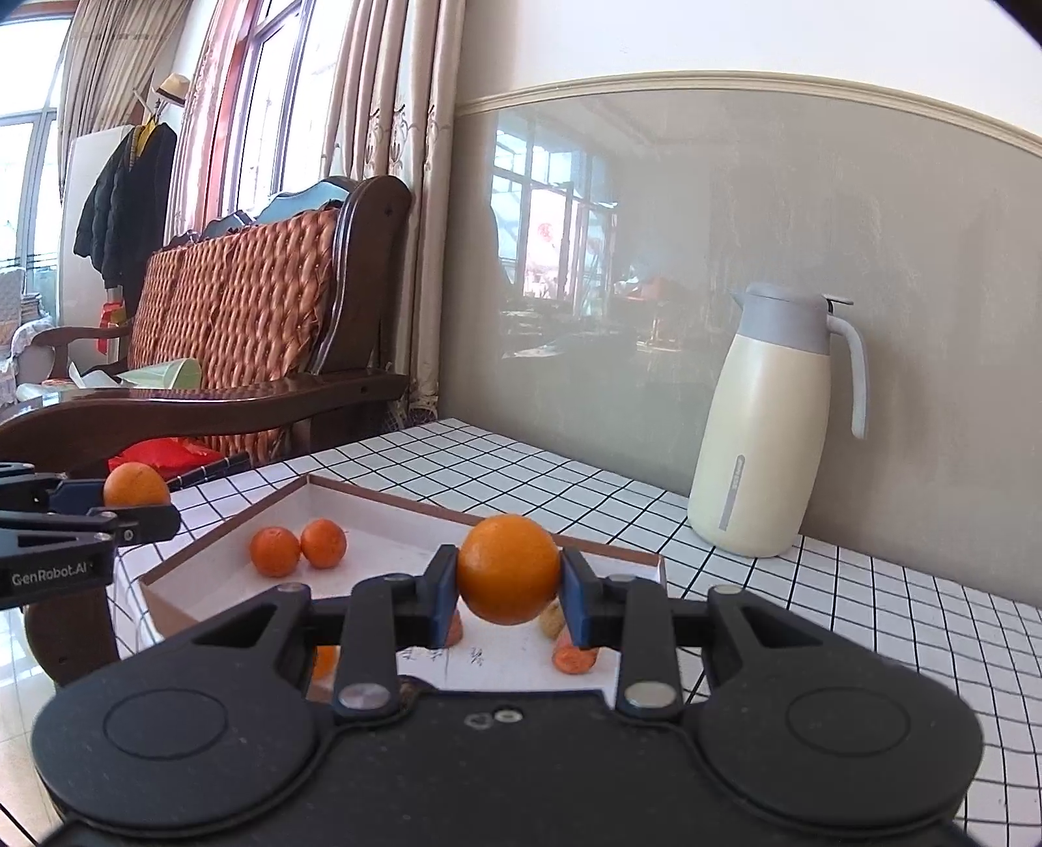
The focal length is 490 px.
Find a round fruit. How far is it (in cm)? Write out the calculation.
Position in the image: (508, 563)
Edges: (508, 515), (508, 625)
Apparent span = 625 - 515 = 110 px
Physical span ≈ 3.1 cm
Depth = focal length * physical span / apparent span = 490 * 3.1 / 110 = 13.8 cm
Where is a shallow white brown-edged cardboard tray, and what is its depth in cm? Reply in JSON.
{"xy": [392, 533], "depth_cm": 42.7}
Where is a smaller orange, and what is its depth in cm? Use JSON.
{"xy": [273, 548], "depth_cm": 34.3}
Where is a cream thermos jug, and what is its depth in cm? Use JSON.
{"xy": [768, 413], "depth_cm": 41.4}
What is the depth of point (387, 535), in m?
0.428
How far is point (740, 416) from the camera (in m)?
0.434
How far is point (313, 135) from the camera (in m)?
1.208
